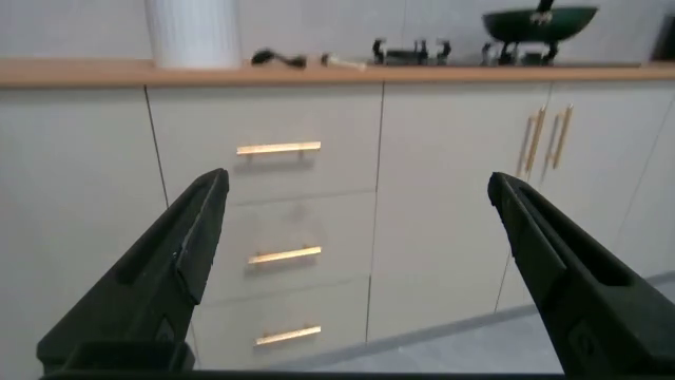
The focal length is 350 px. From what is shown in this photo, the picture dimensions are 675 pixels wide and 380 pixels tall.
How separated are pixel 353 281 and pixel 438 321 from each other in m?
0.317

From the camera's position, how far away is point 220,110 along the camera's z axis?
518 mm

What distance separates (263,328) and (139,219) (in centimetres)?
34.4

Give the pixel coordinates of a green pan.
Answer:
(538,19)

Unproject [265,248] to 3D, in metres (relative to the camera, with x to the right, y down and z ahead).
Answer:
(-0.130, 0.109, 0.642)

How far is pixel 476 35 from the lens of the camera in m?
1.080

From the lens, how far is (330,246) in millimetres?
681

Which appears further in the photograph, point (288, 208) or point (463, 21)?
point (463, 21)

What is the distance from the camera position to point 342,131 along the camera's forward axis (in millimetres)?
589

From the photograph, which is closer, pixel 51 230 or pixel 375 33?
pixel 51 230

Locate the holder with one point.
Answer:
(192, 32)

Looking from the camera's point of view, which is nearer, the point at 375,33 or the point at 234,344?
the point at 234,344

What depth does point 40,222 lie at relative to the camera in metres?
0.511

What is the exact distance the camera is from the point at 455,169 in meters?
0.693

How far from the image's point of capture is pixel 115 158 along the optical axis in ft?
1.654

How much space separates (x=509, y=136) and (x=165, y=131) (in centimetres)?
63.6

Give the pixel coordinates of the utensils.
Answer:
[271, 55]

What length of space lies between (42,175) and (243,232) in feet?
0.976

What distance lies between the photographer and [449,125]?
2.123 ft

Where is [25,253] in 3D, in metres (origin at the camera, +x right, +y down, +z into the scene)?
(-0.473, 0.098, 0.524)
